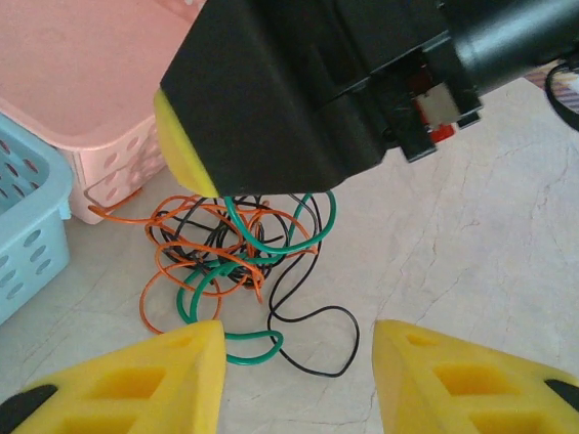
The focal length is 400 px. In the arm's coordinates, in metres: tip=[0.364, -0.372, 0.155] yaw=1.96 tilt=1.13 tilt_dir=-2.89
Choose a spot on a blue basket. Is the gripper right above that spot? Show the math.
Blue basket: pixel (22, 178)
Going straight down, the gripper lands at: (220, 422)
Offset right in the picture: about -0.104 m
Offset up in the picture: about 0.083 m
Picture right, in the arm's axes = (cos(yaw), sin(yaw)) = (cos(1.96), sin(1.96)) = (-0.379, 0.925)
Picture up, in the arm's axes = (-sin(yaw), cos(yaw)) = (-0.925, -0.379)
Move = offset right * picture right + offset up * picture up = -0.104 * (-0.379, 0.925) + 0.083 * (-0.925, -0.379) = (-0.037, -0.128) m
New position = tip + move = (0.364, -0.372) + (-0.037, -0.128) = (0.327, -0.500) m
Length of the move = sqrt((-0.037)^2 + (-0.128)^2) = 0.133 m
Lined up (within 0.02 m)? 0.133 >= 0.02, so no
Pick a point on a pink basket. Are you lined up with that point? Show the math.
Pink basket: pixel (81, 24)
Going straight down, the gripper lands at: (220, 422)
Offset right in the picture: about -0.140 m
Offset up in the picture: about 0.263 m
Picture right, in the arm's axes = (cos(yaw), sin(yaw)) = (cos(1.96), sin(1.96)) = (-0.379, 0.925)
Picture up, in the arm's axes = (-sin(yaw), cos(yaw)) = (-0.925, -0.379)
Move = offset right * picture right + offset up * picture up = -0.140 * (-0.379, 0.925) + 0.263 * (-0.925, -0.379) = (-0.190, -0.229) m
New position = tip + move = (0.364, -0.372) + (-0.190, -0.229) = (0.174, -0.601) m
Length of the move = sqrt((-0.190)^2 + (-0.229)^2) = 0.298 m
Lined up (within 0.02 m)? 0.298 >= 0.02, so no
